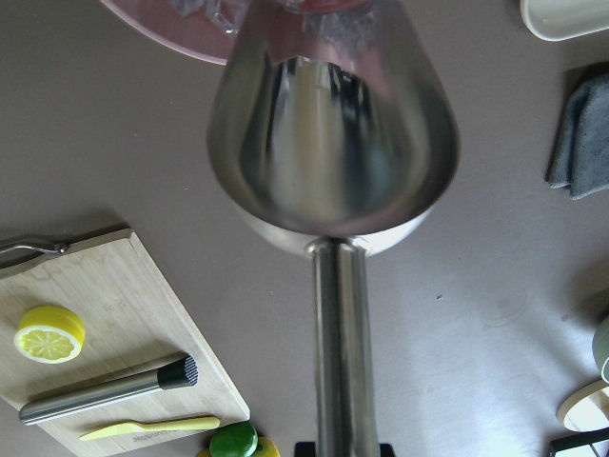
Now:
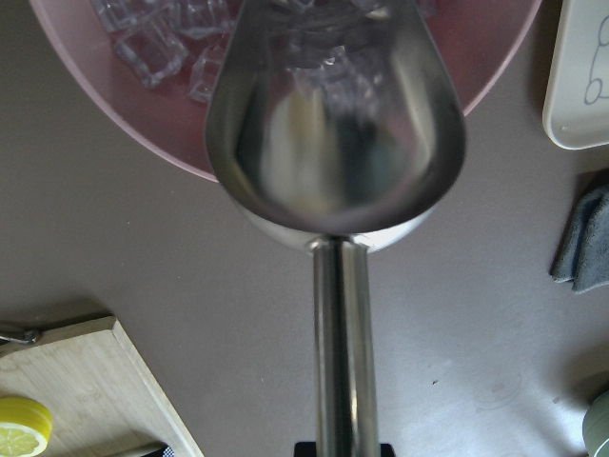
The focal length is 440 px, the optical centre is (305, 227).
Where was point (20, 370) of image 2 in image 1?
[52, 279]
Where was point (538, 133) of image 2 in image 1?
[517, 26]
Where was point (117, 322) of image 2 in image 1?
[133, 233]
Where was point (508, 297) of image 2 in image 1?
[505, 206]
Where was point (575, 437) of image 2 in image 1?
[588, 358]
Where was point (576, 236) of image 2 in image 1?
[568, 137]
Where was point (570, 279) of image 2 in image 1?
[566, 184]
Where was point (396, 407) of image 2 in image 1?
[403, 322]
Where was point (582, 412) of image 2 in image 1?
[592, 331]
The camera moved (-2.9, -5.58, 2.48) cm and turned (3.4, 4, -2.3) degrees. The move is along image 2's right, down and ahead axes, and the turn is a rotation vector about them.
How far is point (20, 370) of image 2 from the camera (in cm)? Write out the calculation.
Same point in image 1: (52, 279)
Lens distortion: small
With the camera's turn undone = (52, 279) rotated by (-3.4, -4, 2.3) degrees = (4, 297)
Parallax in y = 297 − 370 = -73 px
Pixels from centre = 297 − 227 = 70 px
Depth = (focal length × move down − pixels from centre × move ahead) / parallax = (440 × (-5.58) − 70 × 2.48) / (-73) = (-2455.2 − 173.6) / (-73) = -2628.8 / (-73) = 36.0 cm
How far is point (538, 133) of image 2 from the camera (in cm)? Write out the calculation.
Same point in image 1: (517, 26)
Lens distortion: small
With the camera's turn undone = (517, 26) rotated by (-3.4, -4, 2.3) degrees = (483, 70)
Parallax in y = 70 − 133 = -63 px
Pixels from centre = 70 − 227 = -157 px
Depth = (focal length × move down − pixels from centre × move ahead) / parallax = (440 × (-5.58) − (-157) × 2.48) / (-63) = (-2455.2 − (-389.36)) / (-63) = -2065.84 / (-63) = 32.8 cm
